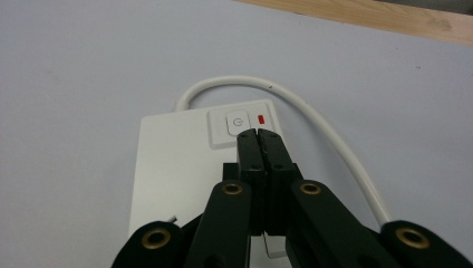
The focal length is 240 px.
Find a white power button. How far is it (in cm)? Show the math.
Pixel: (237, 117)
Opposite edges: (228, 125), (247, 120)
Span in pixels = √((247 - 228)² + (125 - 120)²) = 20 px
Physical span ≈ 1.2 cm
Depth = focal length · physical span / span in pixels = 240 · 1.2 / 20 = 14.4 cm
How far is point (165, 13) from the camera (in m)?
0.270
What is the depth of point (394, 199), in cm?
13.7
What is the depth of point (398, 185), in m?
0.141
